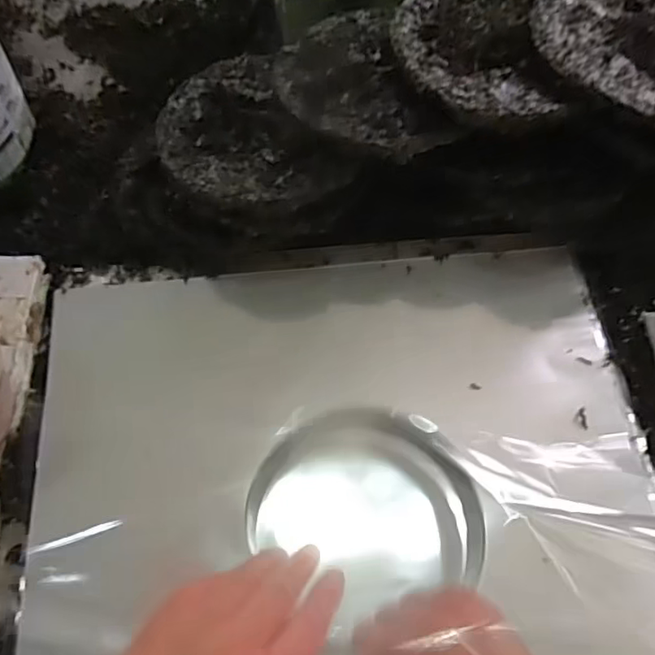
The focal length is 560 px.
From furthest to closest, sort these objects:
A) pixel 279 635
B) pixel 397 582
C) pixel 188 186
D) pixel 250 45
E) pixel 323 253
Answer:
1. pixel 250 45
2. pixel 323 253
3. pixel 188 186
4. pixel 397 582
5. pixel 279 635

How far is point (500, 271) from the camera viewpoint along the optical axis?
1.969 ft

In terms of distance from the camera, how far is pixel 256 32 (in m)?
0.789

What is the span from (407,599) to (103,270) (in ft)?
1.405

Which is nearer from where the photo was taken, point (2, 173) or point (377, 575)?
point (377, 575)

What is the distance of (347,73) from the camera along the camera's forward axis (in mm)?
538

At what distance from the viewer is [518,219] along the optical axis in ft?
1.844

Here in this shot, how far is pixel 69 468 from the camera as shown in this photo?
453 mm

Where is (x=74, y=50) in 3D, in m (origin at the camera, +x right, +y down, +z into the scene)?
(-0.325, -0.341, 0.773)

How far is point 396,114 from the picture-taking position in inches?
20.32

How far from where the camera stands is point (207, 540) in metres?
0.439

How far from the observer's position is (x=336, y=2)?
28.41 inches

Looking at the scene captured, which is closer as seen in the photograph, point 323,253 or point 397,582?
point 397,582

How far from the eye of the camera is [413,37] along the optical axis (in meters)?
0.549

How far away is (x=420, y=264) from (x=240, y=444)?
0.259 metres

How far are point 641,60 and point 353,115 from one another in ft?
0.819

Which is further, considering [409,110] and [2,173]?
[2,173]

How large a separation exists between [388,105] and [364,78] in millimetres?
35

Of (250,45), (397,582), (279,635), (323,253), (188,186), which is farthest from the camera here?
(250,45)

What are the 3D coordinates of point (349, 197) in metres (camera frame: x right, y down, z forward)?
(0.018, -0.111, 0.539)

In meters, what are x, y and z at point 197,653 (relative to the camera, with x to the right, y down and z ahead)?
(-0.056, 0.141, 0.219)

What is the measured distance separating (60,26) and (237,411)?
60.7 centimetres

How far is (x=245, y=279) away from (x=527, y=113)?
11.25 inches
